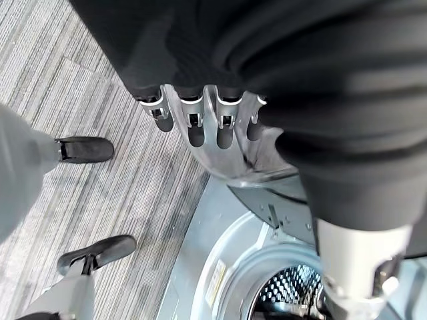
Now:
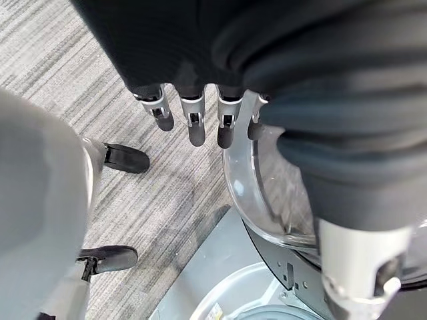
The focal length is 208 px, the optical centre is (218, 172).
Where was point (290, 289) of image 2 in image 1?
[277, 227]
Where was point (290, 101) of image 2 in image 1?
on the gripper
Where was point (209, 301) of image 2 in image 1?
[213, 259]
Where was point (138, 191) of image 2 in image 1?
[113, 179]
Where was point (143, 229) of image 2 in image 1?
[132, 214]
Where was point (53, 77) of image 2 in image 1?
out of view
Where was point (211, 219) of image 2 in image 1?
[197, 186]
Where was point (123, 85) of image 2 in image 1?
[53, 68]
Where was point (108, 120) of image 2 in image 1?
[51, 113]
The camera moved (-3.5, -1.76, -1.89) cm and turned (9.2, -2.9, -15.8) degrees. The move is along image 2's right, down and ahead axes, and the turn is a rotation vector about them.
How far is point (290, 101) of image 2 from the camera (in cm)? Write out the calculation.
Same point in image 1: it moves with the camera, so can't triangulate
Estimated depth ≈ 6.1 cm
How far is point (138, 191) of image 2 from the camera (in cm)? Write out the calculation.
Same point in image 1: (113, 179)
Lens distortion: small
Without the rotation = (113, 179) rotated by (-9.2, 2.9, 15.8) degrees = (123, 185)
Shift in x = 123 - 138 = -15 px
Pixels from centre = 123 - 218 = -95 px
Depth = (focal length * move right - pixels from centre * move ahead) / shift = (208 * (-3.5) - (-95) * (-1.89)) / (-15) = (-728 - 179.55) / (-15) = -907.55 / (-15) = 60.5 cm
